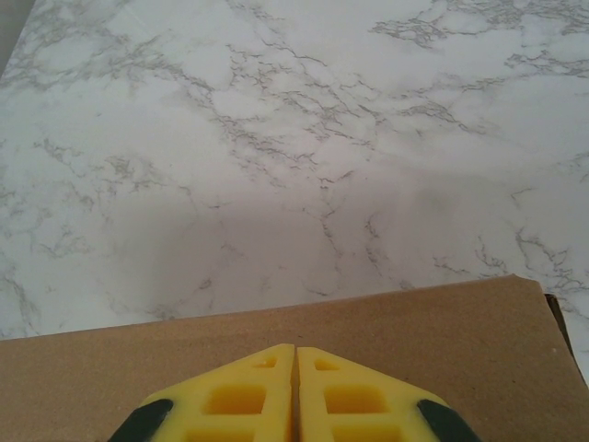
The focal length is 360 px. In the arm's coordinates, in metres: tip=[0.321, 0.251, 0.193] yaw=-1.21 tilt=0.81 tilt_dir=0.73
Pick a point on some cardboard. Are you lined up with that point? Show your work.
Cardboard: at (481, 344)
Spot straight below the gripper: (388, 348)
Gap right in the picture ~ 0.045 m
Gap up in the picture ~ 0.004 m
Picture right, in the arm's axes = (cos(yaw), sin(yaw)) = (cos(-1.21), sin(-1.21)) = (0.353, -0.936)
Picture up, in the arm's axes = (-sin(yaw), cos(yaw)) = (0.936, 0.353)
Move = gap right * picture right + gap up * picture up = 0.045 * (0.353, -0.936) + 0.004 * (0.936, 0.353) = (0.020, -0.041) m
Goal = tip + move = (0.321, 0.251) + (0.020, -0.041) = (0.341, 0.210) m
Distance to move = sqrt(0.020**2 + (-0.041)**2) = 0.046 m
Lined up (within 0.02 m)? 0.046 >= 0.02, so no
